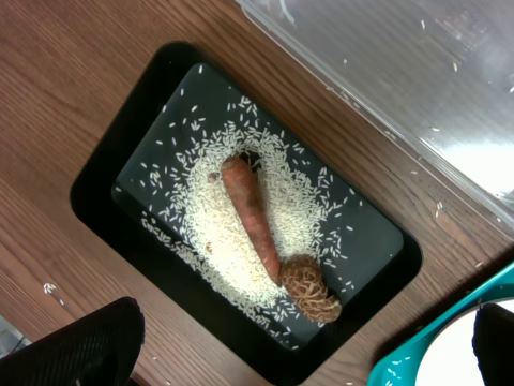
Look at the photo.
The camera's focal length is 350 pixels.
How far left or right of the fingertips is the black tray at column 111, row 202? Measure in centimeters. A rough figure will do. left 20 cm
can u tell if the carrot stick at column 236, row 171 is left or right of gripper left
How far ahead along the tool axis is the carrot stick from the TCP? Measure in centimeters. A rough figure will do. about 20 cm
How far does the arm still need to advance before the fingertips are even with the black tray? Measure in centimeters. A rough figure will do. about 24 cm
